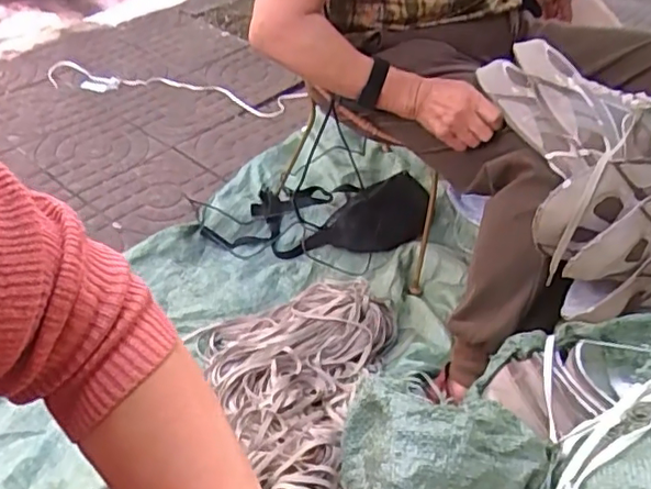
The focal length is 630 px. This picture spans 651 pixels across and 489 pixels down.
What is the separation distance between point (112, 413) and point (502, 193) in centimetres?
62.5

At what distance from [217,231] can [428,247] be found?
0.400m

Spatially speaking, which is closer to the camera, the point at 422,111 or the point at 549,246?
the point at 549,246

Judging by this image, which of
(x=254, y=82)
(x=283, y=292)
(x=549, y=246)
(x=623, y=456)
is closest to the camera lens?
(x=623, y=456)

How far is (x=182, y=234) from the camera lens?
1.152m

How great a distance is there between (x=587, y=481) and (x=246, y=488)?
0.320 meters

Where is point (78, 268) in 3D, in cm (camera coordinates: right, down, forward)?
(-11.7, 1.1, 29.9)

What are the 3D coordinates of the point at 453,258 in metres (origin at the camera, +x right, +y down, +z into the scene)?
(0.236, 0.026, 1.172)

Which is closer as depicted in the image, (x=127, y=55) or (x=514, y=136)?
(x=514, y=136)

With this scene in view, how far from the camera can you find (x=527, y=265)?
2.514 ft

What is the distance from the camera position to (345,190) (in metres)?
1.293

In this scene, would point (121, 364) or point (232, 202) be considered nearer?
point (121, 364)

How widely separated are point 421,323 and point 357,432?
54.1 cm

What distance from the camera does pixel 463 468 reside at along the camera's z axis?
478mm

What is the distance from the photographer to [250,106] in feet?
5.021

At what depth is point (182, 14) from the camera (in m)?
1.759

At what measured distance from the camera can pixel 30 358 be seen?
290 millimetres

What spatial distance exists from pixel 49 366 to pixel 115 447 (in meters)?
0.051

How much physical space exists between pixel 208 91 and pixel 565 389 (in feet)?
3.657

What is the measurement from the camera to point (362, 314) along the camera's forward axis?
1.012 m

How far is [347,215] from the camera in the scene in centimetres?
120.0

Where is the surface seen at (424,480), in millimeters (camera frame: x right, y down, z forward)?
(72, 171, 467)

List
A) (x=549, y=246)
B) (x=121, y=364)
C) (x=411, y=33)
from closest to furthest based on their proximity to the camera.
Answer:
(x=121, y=364) → (x=549, y=246) → (x=411, y=33)
